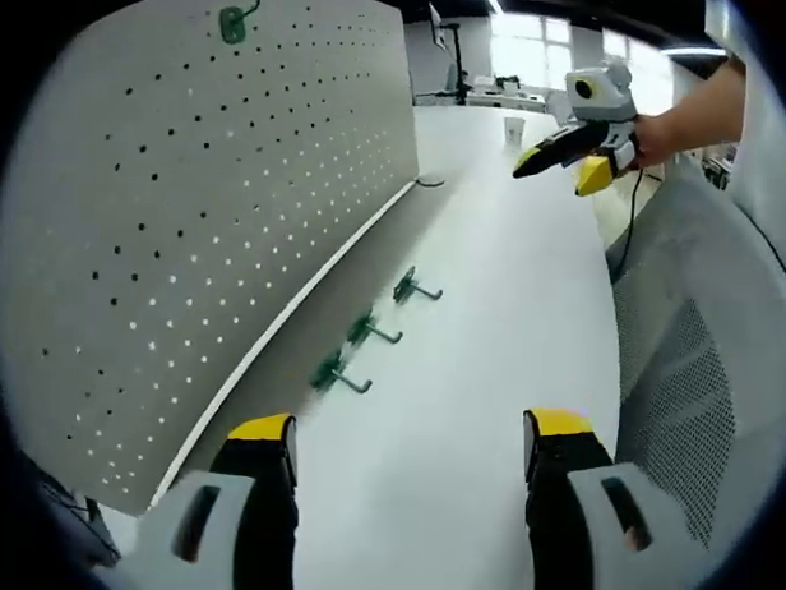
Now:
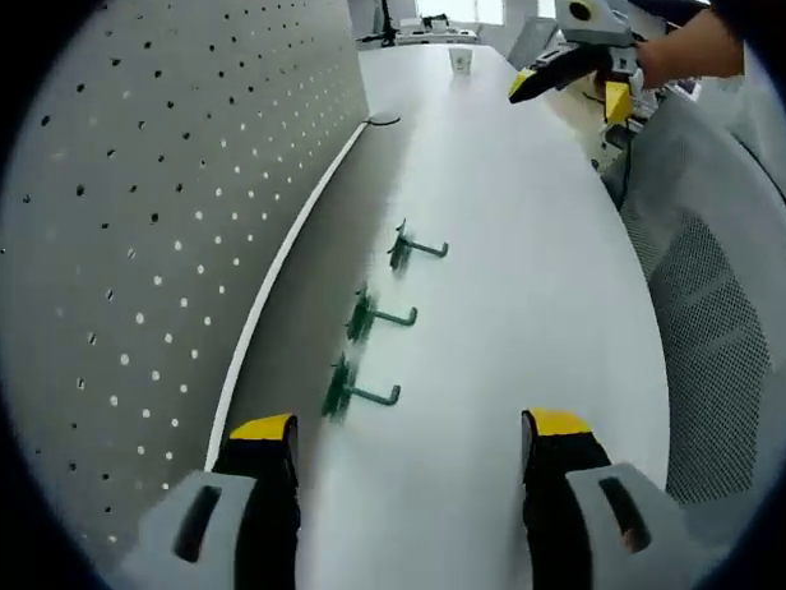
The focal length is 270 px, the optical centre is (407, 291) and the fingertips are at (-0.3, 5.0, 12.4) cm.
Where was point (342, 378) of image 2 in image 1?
[334, 364]
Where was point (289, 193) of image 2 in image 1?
[324, 240]
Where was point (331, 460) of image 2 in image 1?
[309, 420]
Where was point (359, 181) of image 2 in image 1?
[390, 236]
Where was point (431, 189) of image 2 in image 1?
[447, 247]
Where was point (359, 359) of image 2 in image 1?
[351, 357]
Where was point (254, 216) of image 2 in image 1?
[289, 255]
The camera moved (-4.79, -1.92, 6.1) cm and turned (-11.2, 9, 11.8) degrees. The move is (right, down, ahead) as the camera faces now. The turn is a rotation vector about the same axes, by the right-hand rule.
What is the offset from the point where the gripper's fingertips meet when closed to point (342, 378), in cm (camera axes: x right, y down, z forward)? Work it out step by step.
Match in image 1: (334, 364)
Lens distortion: small
With the camera's turn undone = (334, 364) rotated by (11.2, -9, -11.8) degrees = (302, 330)
Disparity in y = 330 - 378 = -48 px
Pixels from centre = 330 - 291 = 39 px
Depth = (focal length * move down - pixels from centre * move ahead) / disparity = (270 * (-1.92) - 39 * 6.1) / (-48) = (-518.4 - 237.9) / (-48) = -756.3 / (-48) = 15.8 cm
Right of the camera ~ -4.1 cm
Down from the camera ~ 5.4 cm
Offset = (right, down, depth) - fingertips = (-4.1, 5.4, 15.8) - (-0.3, 5.0, 12.4) = (-3.8, 0.4, 3.4) cm
Is that point where the fingertips would close? no
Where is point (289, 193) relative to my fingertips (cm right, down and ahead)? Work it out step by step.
Match in image 1: (324, 240)
Lens distortion: too large to triangulate
Depth by eye ~ 23.5 cm
Right of the camera ~ -11.7 cm
Down from the camera ~ -9.6 cm
Offset = (right, down, depth) - fingertips = (-11.7, -9.6, 23.5) - (-0.3, 5.0, 12.4) = (-11.4, -14.6, 11.1) cm
Is that point where the fingertips would close? no
